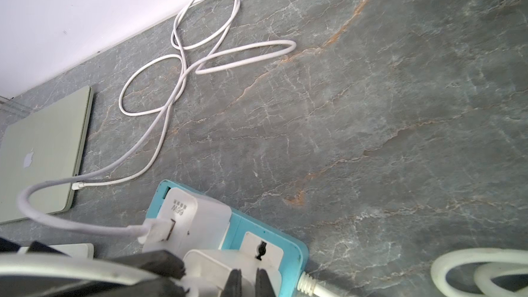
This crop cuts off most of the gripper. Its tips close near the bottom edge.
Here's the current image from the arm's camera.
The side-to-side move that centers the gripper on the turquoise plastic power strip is 0.004 m left.
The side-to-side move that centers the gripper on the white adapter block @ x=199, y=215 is 0.032 m left.
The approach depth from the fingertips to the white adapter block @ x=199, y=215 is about 0.048 m.
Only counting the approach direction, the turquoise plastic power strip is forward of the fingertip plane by 0.062 m.
